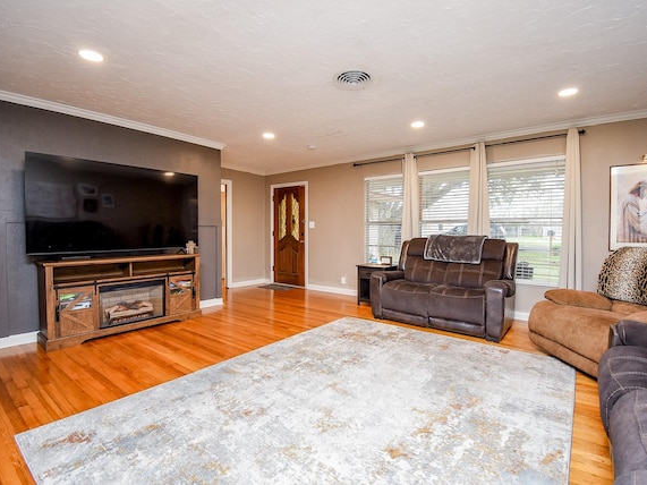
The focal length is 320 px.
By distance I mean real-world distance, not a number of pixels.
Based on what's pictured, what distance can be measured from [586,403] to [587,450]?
0.57 meters

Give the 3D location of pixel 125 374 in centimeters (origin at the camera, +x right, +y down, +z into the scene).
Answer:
(-156, 104, 261)

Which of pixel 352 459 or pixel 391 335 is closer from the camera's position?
pixel 352 459

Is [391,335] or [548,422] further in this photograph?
[391,335]

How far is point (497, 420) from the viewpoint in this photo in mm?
1842

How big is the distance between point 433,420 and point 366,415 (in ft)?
1.29

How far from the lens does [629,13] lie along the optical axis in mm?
1829

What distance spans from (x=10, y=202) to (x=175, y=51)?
2389 mm

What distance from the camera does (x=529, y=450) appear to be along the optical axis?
1.58 meters

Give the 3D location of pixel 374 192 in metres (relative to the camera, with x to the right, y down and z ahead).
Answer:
(0.91, -0.89, 5.60)

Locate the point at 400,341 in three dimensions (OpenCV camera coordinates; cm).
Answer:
(79, 100, 322)

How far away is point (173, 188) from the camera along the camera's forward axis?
417 centimetres

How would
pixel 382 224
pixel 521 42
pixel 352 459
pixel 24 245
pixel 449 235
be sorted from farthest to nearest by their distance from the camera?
pixel 382 224, pixel 449 235, pixel 24 245, pixel 521 42, pixel 352 459

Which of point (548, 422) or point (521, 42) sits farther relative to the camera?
point (521, 42)

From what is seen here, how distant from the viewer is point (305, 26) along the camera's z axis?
6.79 ft

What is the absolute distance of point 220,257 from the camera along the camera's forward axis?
5.03 m

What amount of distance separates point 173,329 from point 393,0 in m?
3.78

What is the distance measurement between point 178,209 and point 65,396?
2457 millimetres

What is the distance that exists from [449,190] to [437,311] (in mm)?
1999

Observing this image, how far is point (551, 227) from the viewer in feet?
12.9

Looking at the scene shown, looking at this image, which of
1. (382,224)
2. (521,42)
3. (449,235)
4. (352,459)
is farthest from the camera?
(382,224)

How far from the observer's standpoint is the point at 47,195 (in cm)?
326

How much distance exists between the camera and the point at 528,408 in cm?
196
